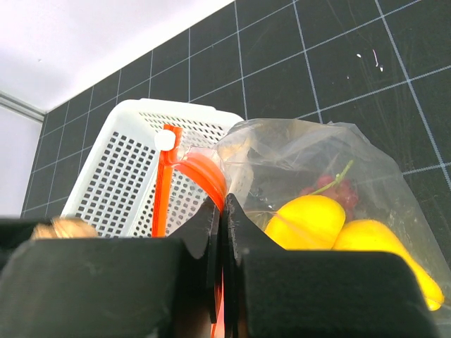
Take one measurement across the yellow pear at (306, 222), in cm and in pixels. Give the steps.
Physical size ≈ 6.7 cm
Opposite edges: (268, 222), (343, 222)
Size in the image = 343 - 268 = 75 px
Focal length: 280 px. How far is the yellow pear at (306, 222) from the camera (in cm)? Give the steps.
Depth = focal length × physical size / size in the image = 280 × 6.7 / 75 = 25.0 cm
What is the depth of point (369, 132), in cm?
32.0
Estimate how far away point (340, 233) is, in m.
0.237
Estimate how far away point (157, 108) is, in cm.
37.1
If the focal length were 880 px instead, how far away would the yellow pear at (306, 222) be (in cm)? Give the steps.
Depth = focal length × physical size / size in the image = 880 × 6.7 / 75 = 78.6 cm
